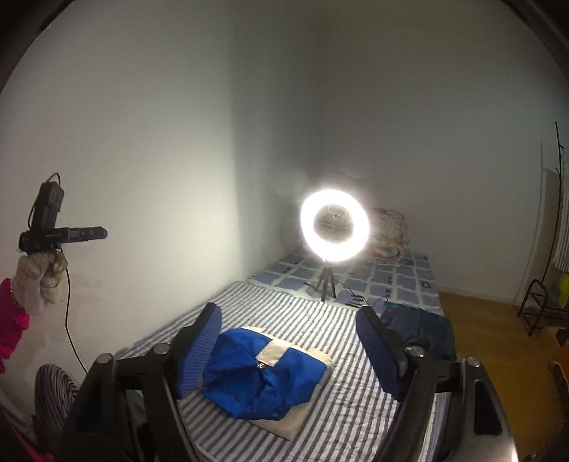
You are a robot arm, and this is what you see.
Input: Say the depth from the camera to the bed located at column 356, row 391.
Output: approximately 46.4 cm
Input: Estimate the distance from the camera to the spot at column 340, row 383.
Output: approximately 49.6 cm
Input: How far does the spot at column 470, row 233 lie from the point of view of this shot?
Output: approximately 141.6 cm
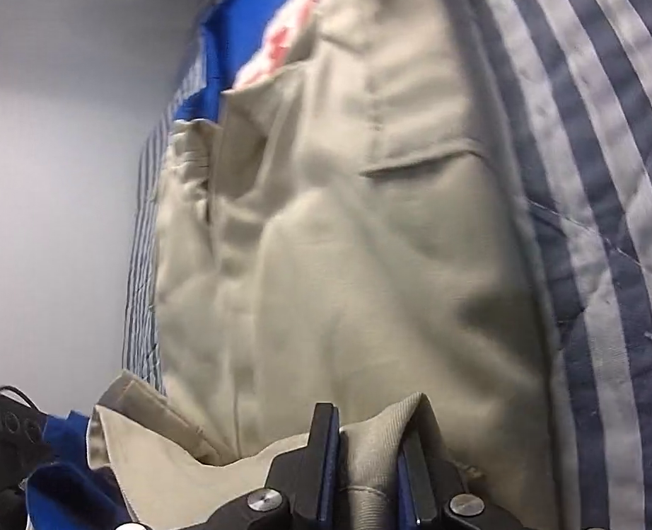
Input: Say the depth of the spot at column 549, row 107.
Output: approximately 12.8 cm
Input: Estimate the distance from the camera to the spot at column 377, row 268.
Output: approximately 15.7 cm
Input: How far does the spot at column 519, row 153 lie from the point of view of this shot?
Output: approximately 13.7 cm
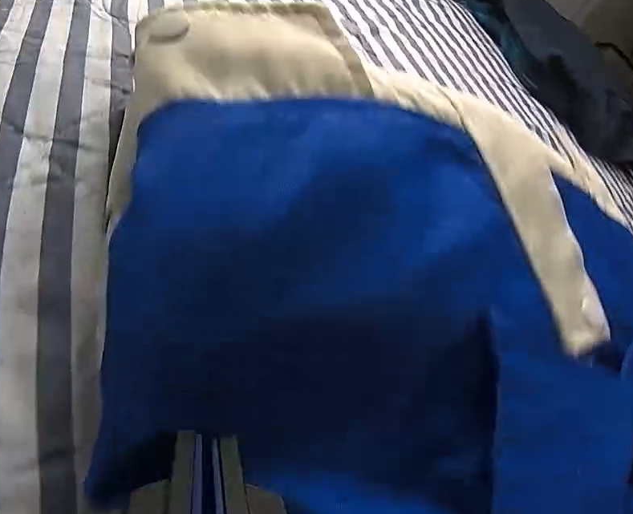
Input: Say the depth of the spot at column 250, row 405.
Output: approximately 12.2 cm
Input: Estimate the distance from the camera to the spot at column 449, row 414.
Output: approximately 14.3 cm
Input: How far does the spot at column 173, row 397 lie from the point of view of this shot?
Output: approximately 11.4 cm
